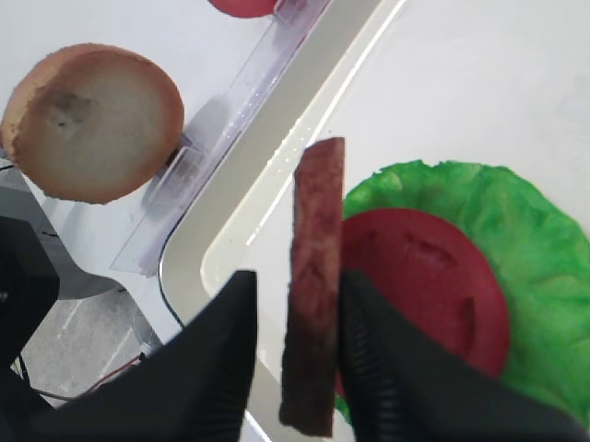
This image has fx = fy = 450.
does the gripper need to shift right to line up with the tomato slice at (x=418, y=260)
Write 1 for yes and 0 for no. 1
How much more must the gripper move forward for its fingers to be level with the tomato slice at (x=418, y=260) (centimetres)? The approach-axis offset between the TCP and the tomato slice at (x=418, y=260) is 4.9 cm.
